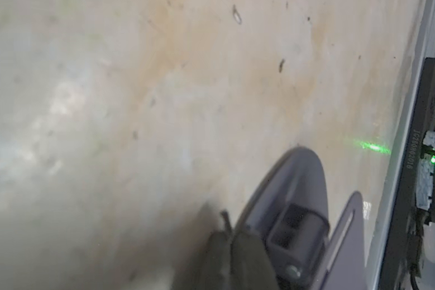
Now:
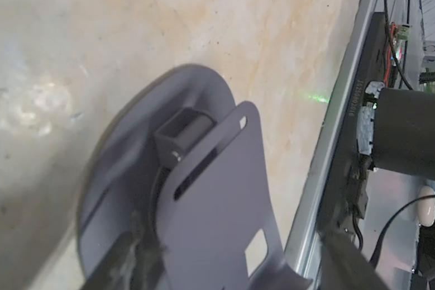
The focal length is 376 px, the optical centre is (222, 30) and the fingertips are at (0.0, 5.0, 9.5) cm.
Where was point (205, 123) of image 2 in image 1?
[316, 224]
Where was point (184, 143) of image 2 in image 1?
[301, 255]
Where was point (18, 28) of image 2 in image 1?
[189, 130]
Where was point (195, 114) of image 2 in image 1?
[302, 211]
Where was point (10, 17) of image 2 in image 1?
[184, 121]
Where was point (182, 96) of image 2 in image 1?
[287, 184]
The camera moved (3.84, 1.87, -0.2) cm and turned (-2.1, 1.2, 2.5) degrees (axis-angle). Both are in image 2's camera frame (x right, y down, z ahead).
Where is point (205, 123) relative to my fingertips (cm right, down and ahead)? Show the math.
In image 1: (316, 224)
Lens distortion: small
With the camera's turn undone = (316, 224) rotated by (2.1, -1.2, -2.5) degrees = (314, 202)
Parallax in x = 314 − 205 = 109 px
Pixels from centre = 314 − 222 = 92 px
Depth = (focal length × move right − pixels from centre × move ahead) / parallax = (376 × 3.84 − 92 × (-0.2)) / 109 = (1443.84 − (-18.4)) / 109 = 1462.24 / 109 = 13.4 cm
Right of the camera ≈ -0.6 cm
Down from the camera ≈ 3.1 cm
From the fingertips = (right, down, depth) − fingertips = (-0.6, 3.1, 13.4) − (0.0, 5.0, 9.5) = (-0.6, -1.9, 3.9) cm
Would closing now pinch that exact spot? no
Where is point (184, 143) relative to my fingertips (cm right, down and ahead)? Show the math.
In image 1: (301, 255)
Lens distortion: small
With the camera's turn undone = (301, 255) rotated by (2.1, -1.2, -2.5) degrees = (300, 232)
Parallax in x = 300 − 184 = 116 px
Pixels from centre = 300 − 222 = 78 px
Depth = (focal length × move right − pixels from centre × move ahead) / parallax = (376 × 3.84 − 78 × (-0.2)) / 116 = (1443.84 − (-15.6)) / 116 = 1459.44 / 116 = 12.6 cm
Right of the camera ≈ -1.3 cm
Down from the camera ≈ 3.5 cm
From the fingertips = (right, down, depth) − fingertips = (-1.3, 3.5, 12.6) − (0.0, 5.0, 9.5) = (-1.3, -1.5, 3.1) cm
Would closing now pinch that exact spot? no
